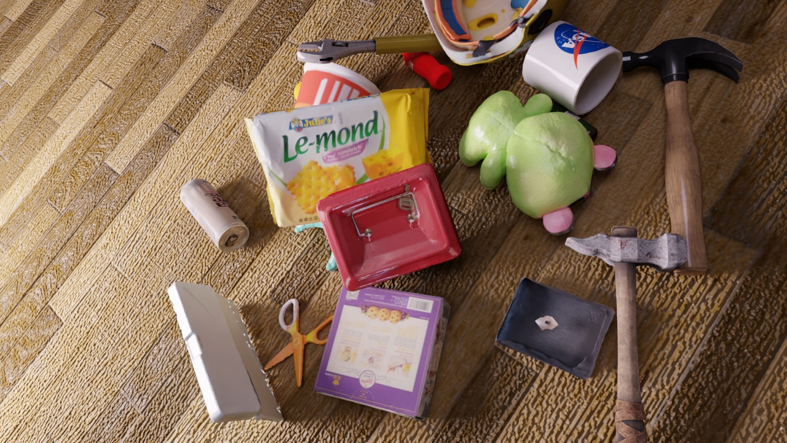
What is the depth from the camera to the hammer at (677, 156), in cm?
68.0
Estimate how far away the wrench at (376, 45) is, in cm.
83.5
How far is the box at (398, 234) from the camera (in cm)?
71.7
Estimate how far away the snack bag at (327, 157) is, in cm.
76.7
